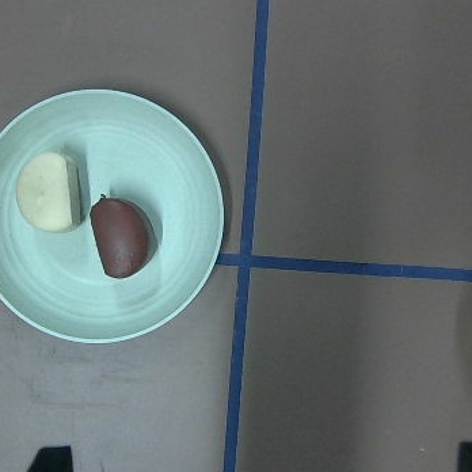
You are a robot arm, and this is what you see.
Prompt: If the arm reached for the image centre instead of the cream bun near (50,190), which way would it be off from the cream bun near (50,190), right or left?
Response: Right

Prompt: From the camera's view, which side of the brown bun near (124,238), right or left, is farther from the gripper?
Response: Left

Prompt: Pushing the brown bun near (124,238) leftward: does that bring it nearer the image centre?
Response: No

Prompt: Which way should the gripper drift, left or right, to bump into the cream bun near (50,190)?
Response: Left

